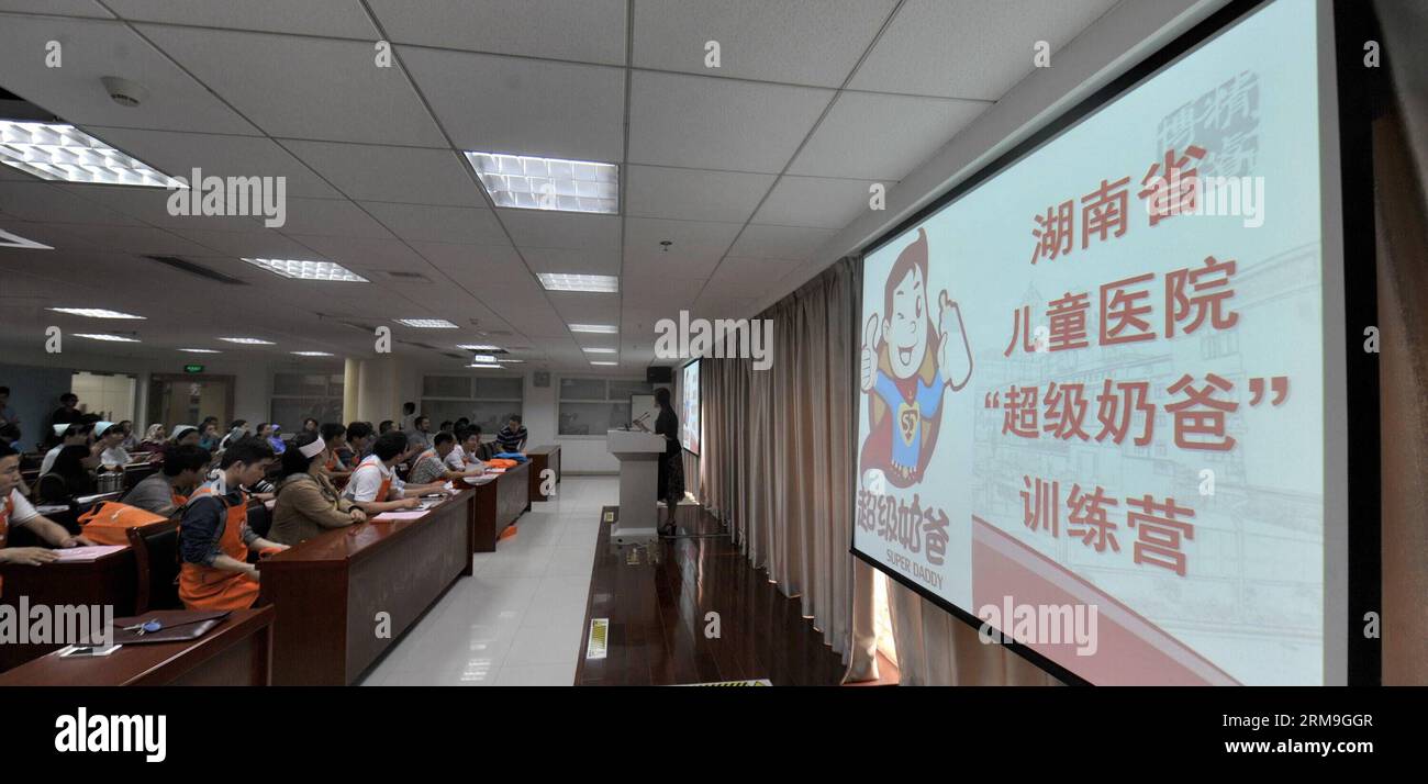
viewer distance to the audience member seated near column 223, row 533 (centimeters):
271.0
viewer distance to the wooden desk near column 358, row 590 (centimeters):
291.5
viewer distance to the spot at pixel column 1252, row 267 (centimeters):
136.8
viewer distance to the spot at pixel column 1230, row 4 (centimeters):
144.3
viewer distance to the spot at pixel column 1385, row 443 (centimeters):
122.0
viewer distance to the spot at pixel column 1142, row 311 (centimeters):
156.8
